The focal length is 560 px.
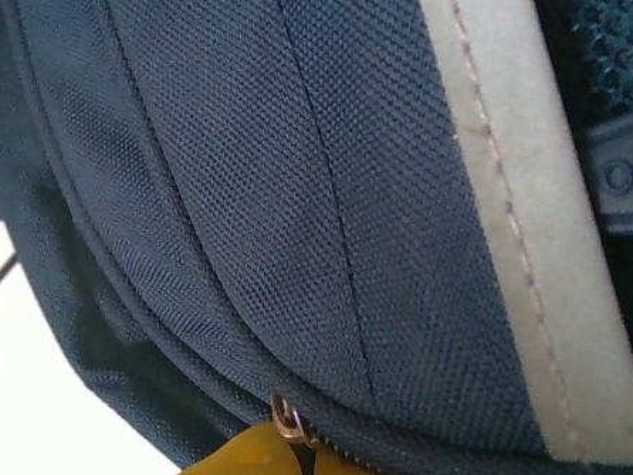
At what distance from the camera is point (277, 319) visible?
8.8 cm

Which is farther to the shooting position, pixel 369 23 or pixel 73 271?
pixel 73 271

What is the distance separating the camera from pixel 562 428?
65mm

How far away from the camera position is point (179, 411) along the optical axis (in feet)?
0.443

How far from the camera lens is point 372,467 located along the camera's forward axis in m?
0.074

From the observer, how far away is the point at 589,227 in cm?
6.4

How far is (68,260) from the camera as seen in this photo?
6.08 inches

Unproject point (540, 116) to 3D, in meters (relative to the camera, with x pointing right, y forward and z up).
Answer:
(0.025, 0.065, 0.014)

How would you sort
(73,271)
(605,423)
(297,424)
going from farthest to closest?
(73,271), (297,424), (605,423)

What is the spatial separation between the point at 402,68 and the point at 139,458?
0.457 feet

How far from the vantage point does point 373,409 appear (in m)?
0.079

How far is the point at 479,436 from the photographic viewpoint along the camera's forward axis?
71 mm

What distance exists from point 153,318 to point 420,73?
0.080m

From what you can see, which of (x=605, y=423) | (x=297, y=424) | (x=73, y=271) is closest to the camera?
(x=605, y=423)

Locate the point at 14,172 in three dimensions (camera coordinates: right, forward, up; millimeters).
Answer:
(-90, 164, 19)

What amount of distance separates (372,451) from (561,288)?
0.033 meters

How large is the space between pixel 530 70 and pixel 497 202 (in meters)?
0.015

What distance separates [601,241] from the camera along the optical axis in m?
0.065

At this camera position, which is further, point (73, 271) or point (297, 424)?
point (73, 271)

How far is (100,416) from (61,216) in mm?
61

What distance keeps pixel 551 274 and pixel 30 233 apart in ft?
0.478

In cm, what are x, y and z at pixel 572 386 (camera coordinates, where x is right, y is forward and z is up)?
(3.0, 6.5, -1.7)

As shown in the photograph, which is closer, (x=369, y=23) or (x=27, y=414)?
(x=369, y=23)
